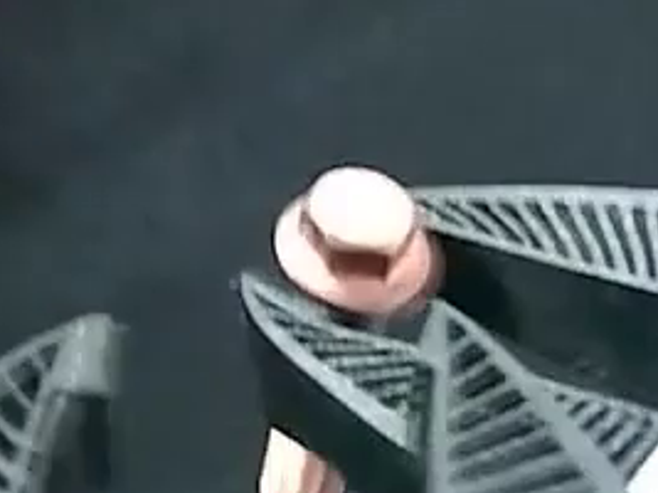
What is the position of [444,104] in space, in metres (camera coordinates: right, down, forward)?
(0.038, -0.047, 0.376)

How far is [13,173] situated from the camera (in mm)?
313

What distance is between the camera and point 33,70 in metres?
0.331

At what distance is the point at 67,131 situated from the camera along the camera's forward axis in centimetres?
32.5

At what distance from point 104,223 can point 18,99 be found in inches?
1.87

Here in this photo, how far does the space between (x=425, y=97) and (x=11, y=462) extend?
285 mm

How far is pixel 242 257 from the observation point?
325 millimetres

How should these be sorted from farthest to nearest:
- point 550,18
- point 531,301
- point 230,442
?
point 550,18 → point 230,442 → point 531,301

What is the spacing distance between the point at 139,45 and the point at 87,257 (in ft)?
0.257

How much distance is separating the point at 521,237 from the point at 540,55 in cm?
24.0

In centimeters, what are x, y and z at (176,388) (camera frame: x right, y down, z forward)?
(-4.1, 3.8, 29.9)

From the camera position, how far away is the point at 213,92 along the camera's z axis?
34.9cm

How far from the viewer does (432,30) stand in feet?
1.280

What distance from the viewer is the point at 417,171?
0.359 m

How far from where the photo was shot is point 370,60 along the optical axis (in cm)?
37.5

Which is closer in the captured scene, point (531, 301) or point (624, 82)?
point (531, 301)

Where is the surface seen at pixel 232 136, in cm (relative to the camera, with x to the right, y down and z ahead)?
(-3.0, -3.4, 34.4)

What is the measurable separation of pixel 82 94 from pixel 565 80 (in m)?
0.170

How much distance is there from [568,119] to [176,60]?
0.136m

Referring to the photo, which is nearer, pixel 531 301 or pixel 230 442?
pixel 531 301

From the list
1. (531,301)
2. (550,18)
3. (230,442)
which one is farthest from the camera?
(550,18)

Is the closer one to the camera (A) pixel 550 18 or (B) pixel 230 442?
(B) pixel 230 442

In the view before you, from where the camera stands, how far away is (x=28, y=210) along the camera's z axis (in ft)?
1.013
